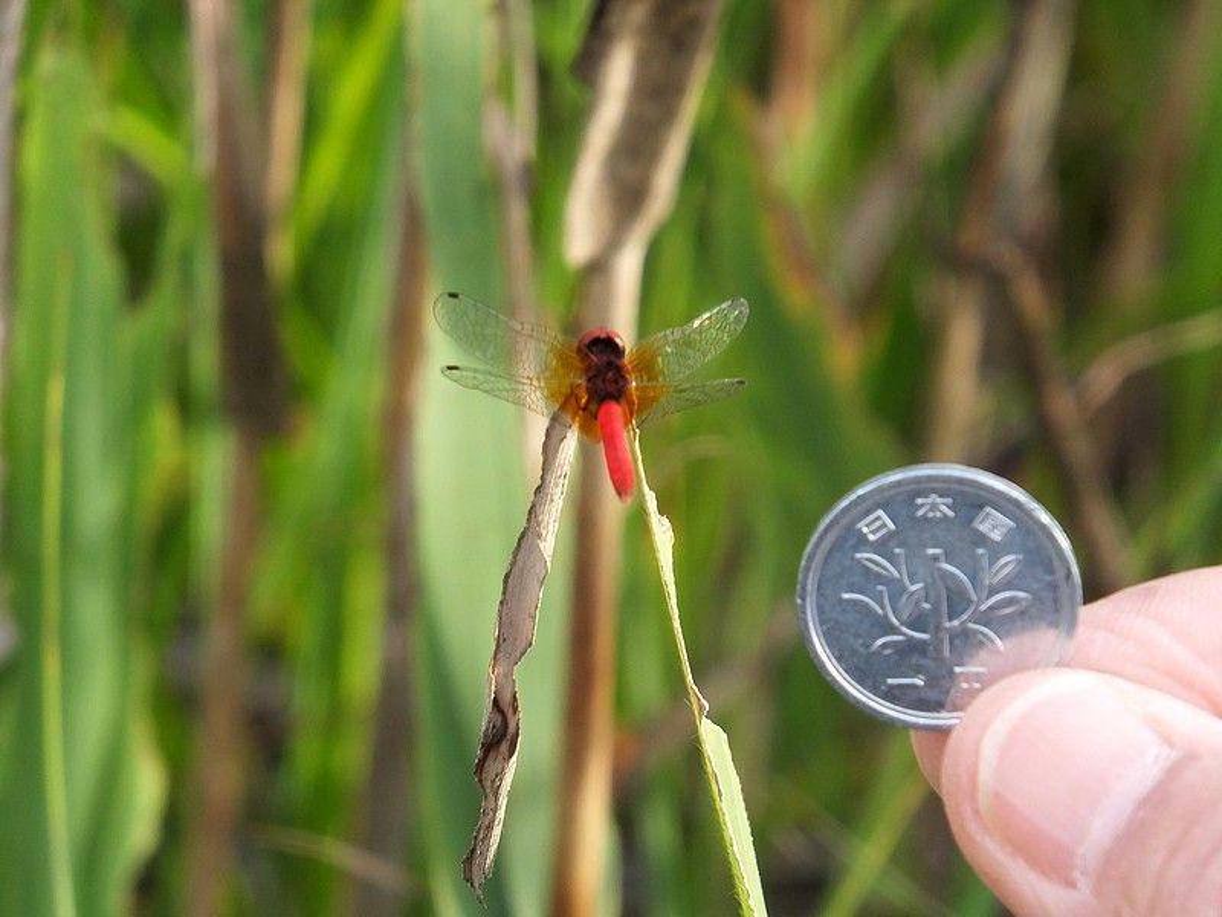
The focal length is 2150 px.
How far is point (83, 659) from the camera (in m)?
0.176
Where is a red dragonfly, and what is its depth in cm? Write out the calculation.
Position in the image: (591, 370)
Opposite edges: (445, 367), (741, 385)
Apparent size = sqrt((741 - 445)**2 + (385 - 367)**2) = 297 px
Actual size ~ 2.3 cm
Distance from the camera = focal length * actual size / apparent size = 2150 * 2.3 / 297 = 16.6 cm
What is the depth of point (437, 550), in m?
0.171
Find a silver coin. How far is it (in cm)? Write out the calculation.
Position in the image: (935, 590)
Opposite edges: (807, 636), (1066, 544)
Apparent size = sqrt((1066 - 807)**2 + (636 - 544)**2) = 275 px
Actual size ~ 2.1 cm
Distance from the camera = focal length * actual size / apparent size = 2150 * 2.1 / 275 = 16.4 cm
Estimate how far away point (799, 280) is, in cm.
21.6
